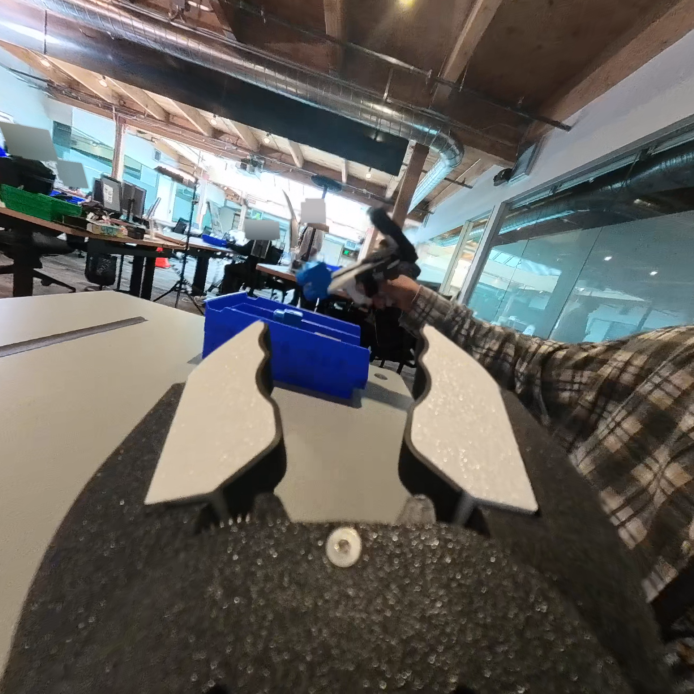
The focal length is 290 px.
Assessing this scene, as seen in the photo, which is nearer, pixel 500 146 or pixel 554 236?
pixel 554 236

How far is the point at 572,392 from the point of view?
41.4 centimetres

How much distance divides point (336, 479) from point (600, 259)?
278.6cm

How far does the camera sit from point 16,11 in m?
3.569

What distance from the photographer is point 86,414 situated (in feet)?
0.962

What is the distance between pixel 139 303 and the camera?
2.277 feet

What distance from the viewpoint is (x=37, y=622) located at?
0.043 metres

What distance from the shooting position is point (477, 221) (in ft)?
15.562

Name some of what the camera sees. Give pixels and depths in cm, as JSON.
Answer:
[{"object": "plaid sleeve", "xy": [563, 394], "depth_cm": 42.3}, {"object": "bin", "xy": [311, 356], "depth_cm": 49.0}, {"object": "blue block", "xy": [313, 279], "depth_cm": 52.3}, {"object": "grey table", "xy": [75, 375], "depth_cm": 34.8}]

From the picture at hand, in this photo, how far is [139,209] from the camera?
3.167 meters

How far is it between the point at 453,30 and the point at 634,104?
1769mm

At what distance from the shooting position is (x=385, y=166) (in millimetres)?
3964

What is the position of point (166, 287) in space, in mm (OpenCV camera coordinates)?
(-2503, -819, 4037)

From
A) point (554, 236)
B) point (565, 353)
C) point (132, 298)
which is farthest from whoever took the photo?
point (554, 236)

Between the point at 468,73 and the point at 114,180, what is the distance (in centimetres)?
381.1

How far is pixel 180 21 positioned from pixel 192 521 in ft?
17.668

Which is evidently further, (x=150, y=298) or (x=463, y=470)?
(x=150, y=298)

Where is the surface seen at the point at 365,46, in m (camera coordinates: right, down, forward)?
(0.205, -3.310, 3.207)
